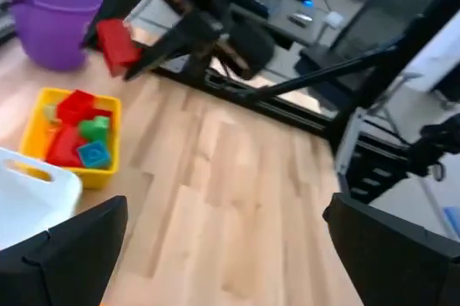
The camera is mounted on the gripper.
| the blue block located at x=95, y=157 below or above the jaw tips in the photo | above |
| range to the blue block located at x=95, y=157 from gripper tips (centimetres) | 29 |
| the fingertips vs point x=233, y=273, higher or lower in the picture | higher |
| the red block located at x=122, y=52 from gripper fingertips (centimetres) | 15 |
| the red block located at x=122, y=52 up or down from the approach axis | up |
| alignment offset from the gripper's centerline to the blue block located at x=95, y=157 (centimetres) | 15 left; 7 down |
